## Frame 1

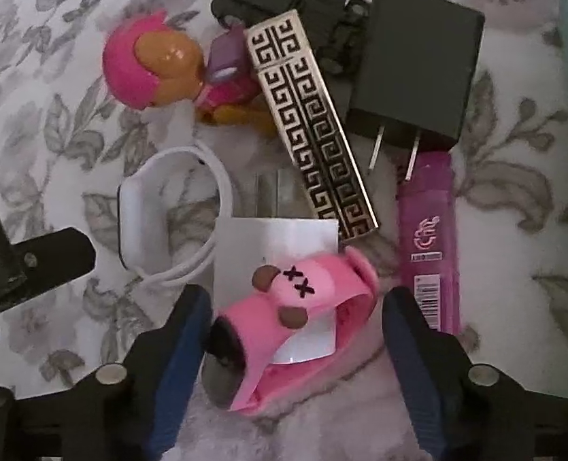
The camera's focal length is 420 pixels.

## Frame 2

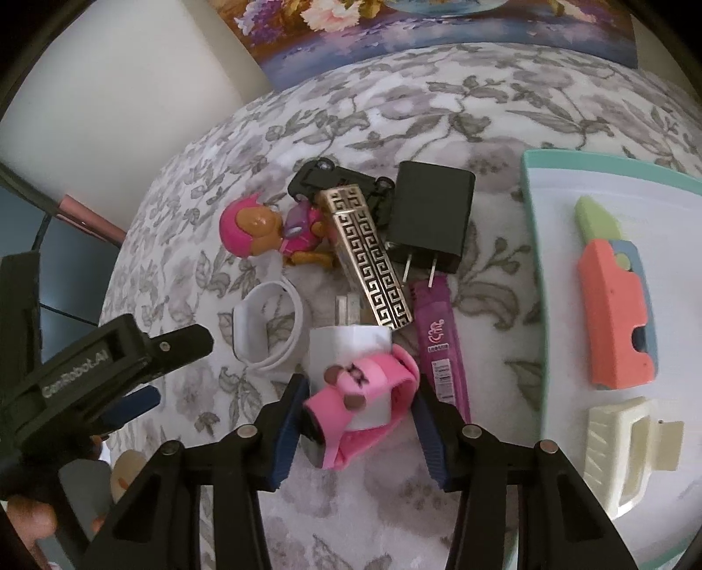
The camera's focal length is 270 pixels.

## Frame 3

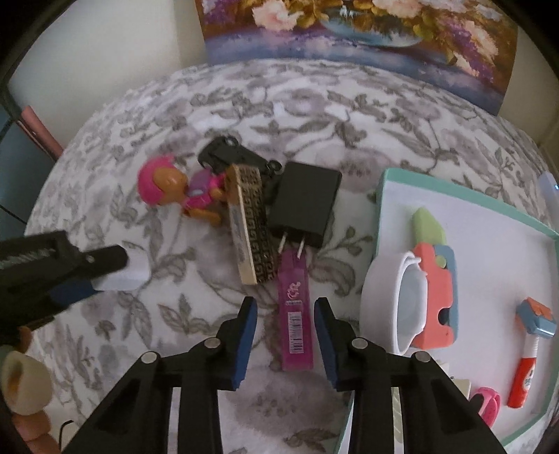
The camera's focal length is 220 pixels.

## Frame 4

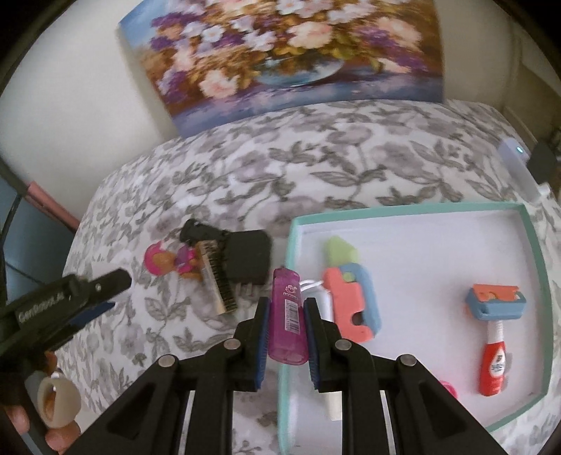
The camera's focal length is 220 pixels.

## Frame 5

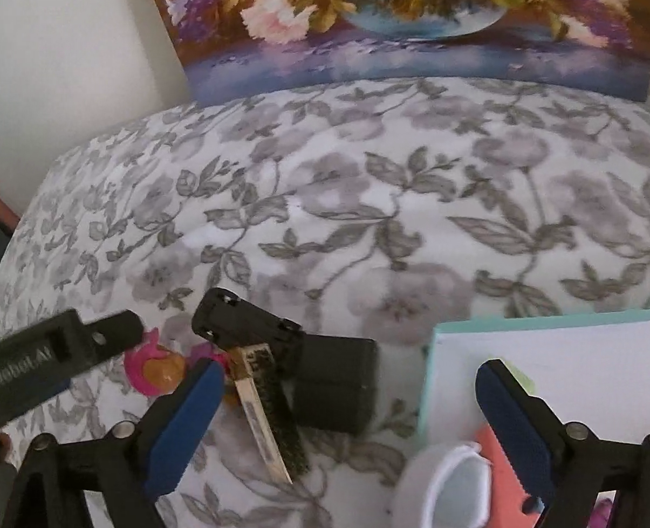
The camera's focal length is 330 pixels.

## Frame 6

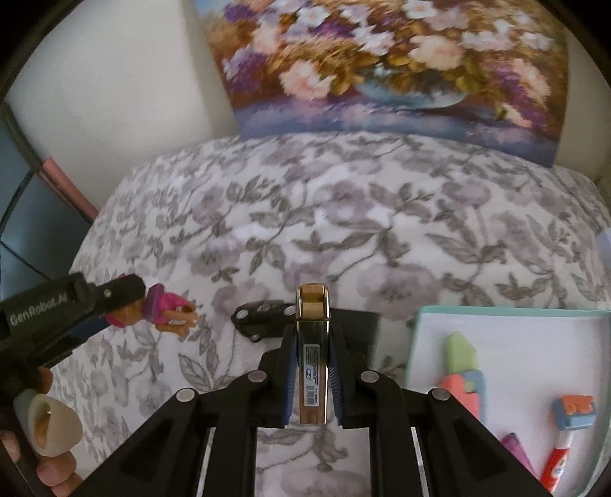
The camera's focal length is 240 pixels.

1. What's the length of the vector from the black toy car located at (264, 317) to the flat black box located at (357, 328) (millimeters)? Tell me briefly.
Just about 74 millimetres.
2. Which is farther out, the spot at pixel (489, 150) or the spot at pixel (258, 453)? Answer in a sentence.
The more distant is the spot at pixel (489, 150).
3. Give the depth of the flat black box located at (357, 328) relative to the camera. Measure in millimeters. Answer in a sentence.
It's roughly 165 millimetres from the lens.
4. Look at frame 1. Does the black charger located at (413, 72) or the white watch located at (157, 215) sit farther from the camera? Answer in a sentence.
The white watch is the farther one.
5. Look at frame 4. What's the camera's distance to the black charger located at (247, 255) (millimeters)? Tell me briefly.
Around 208 millimetres.
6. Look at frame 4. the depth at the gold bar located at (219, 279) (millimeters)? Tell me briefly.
Approximately 210 millimetres.
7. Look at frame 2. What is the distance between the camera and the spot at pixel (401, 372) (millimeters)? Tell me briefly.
Maybe 97 millimetres.
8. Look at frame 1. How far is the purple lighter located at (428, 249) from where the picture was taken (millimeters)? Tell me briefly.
Close to 126 millimetres.
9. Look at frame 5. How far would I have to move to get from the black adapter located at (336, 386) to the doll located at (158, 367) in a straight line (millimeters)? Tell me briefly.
98 millimetres
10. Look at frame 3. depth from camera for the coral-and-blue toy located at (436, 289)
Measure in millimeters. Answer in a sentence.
It's about 108 millimetres away.
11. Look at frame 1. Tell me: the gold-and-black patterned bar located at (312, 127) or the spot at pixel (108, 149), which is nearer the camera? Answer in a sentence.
The gold-and-black patterned bar located at (312, 127) is in front.
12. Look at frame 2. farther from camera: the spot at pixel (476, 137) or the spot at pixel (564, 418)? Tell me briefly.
the spot at pixel (476, 137)
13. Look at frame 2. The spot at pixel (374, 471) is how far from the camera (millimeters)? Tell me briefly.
122 millimetres from the camera.
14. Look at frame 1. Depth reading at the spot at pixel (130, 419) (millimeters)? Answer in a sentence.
It's 71 millimetres away.
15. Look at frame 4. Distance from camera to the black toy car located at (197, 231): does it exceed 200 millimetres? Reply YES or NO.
YES
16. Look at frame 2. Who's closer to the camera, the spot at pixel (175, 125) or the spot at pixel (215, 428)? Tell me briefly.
The spot at pixel (215, 428), it seems.
